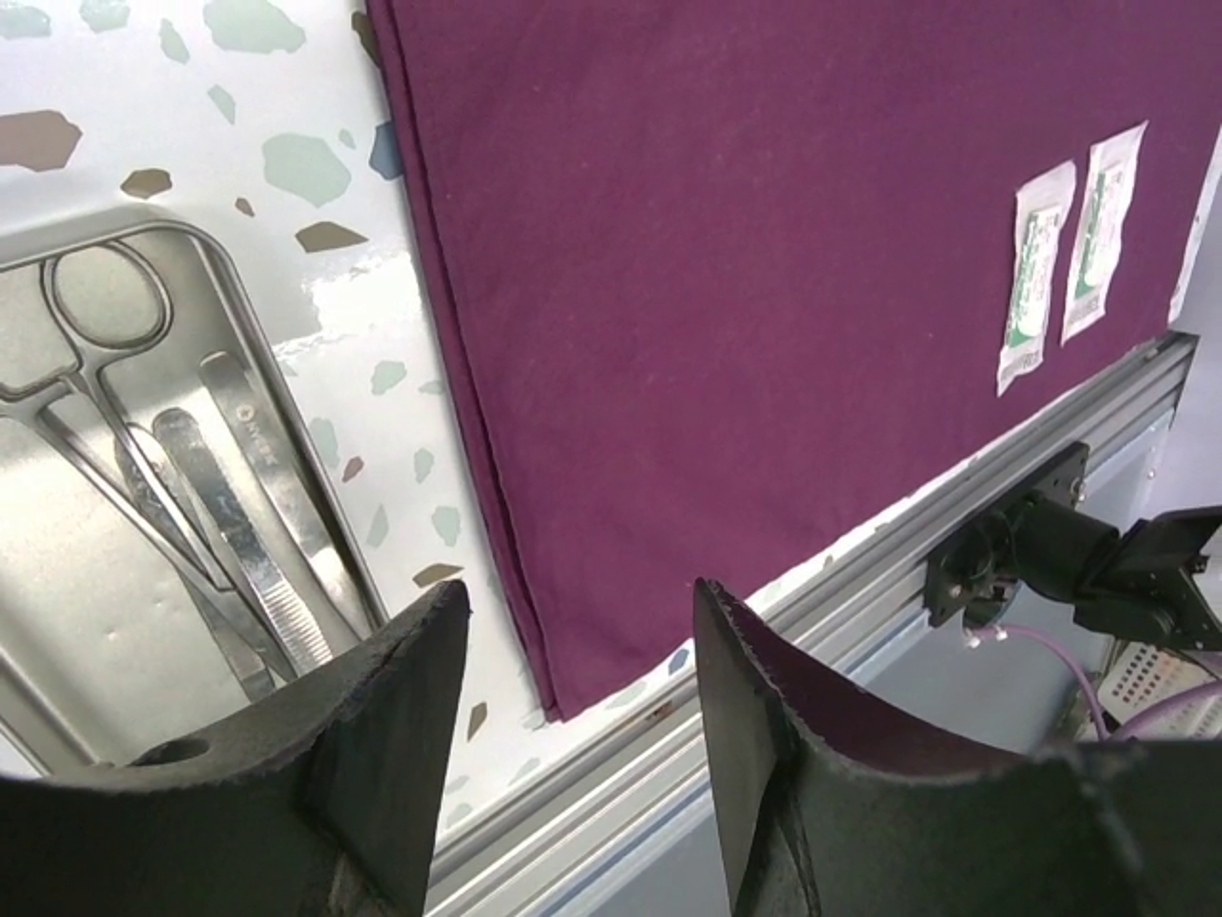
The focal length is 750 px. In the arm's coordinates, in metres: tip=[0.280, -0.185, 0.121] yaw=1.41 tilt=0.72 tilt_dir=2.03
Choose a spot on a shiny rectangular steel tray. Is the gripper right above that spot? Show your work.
Shiny rectangular steel tray: pixel (111, 663)
Going straight down, the gripper lands at: (383, 415)
Offset right in the picture: about -0.086 m
Offset up in the picture: about -0.055 m
Picture right, in the arm's axes = (cos(yaw), sin(yaw)) = (cos(1.41), sin(1.41)) = (0.160, 0.987)
Picture up, in the arm's axes = (-sin(yaw), cos(yaw)) = (-0.987, 0.160)
Move = offset right * picture right + offset up * picture up = -0.086 * (0.160, 0.987) + (-0.055) * (-0.987, 0.160) = (0.041, -0.094) m
New position = tip + move = (0.280, -0.185) + (0.041, -0.094) = (0.321, -0.279) m
Distance to move = sqrt(0.041^2 + (-0.094)^2) = 0.103 m
Lined up (within 0.02 m)? 0.103 >= 0.02, so no
